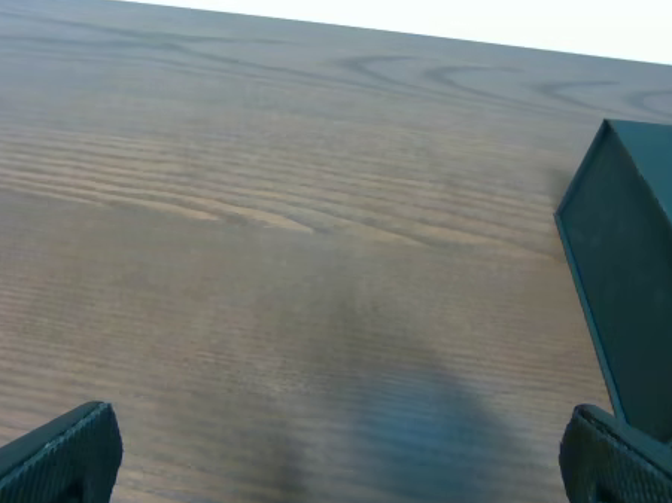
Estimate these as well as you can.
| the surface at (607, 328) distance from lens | 26.2 cm. |
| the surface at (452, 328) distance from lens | 27.4 cm. |
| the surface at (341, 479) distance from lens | 21.2 cm. |
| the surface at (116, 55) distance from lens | 47.0 cm. |
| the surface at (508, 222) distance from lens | 34.2 cm. |
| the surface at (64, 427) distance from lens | 8.0 cm. |
